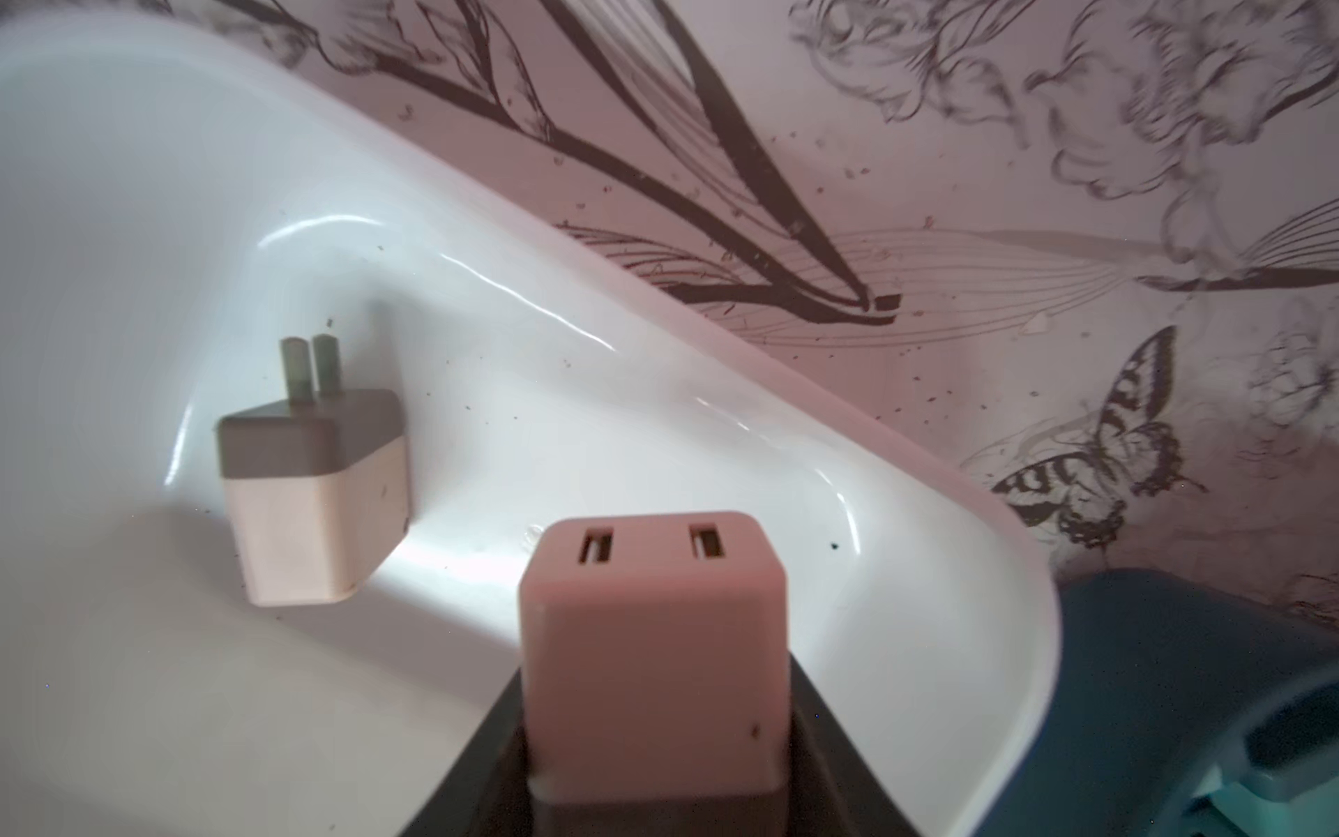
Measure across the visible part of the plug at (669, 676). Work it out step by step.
Physical size ≈ 3.9 cm
Endpoints: (522, 682), (788, 672)
Apparent size = √((788 − 522)² + (682 − 672)²) = 266 px
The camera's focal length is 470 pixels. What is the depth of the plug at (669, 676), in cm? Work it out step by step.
Distance = focal length × physical size / apparent size = 470 × 3.9 / 266 = 6.9 cm
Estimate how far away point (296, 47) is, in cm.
13.3
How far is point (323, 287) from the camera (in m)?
0.142
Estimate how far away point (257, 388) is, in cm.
14.6
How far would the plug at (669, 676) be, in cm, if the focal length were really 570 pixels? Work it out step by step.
Distance = focal length × physical size / apparent size = 570 × 3.9 / 266 = 8.4 cm
